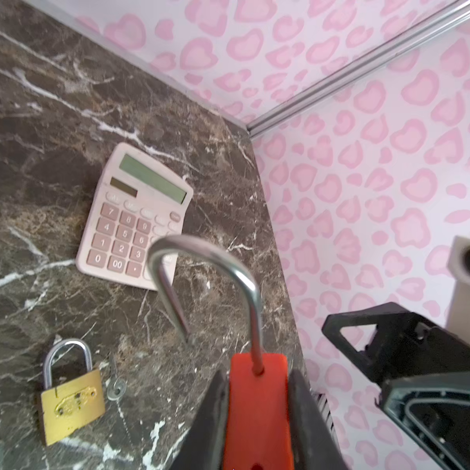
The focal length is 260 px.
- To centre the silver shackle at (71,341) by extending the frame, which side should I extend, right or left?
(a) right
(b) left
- b
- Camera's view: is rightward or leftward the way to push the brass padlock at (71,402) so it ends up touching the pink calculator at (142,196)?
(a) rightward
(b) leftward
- a
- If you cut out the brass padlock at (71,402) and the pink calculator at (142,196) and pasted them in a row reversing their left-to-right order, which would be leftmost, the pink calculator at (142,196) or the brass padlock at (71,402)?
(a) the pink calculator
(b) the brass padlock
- a
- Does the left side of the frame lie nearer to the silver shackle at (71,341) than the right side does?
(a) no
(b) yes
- b
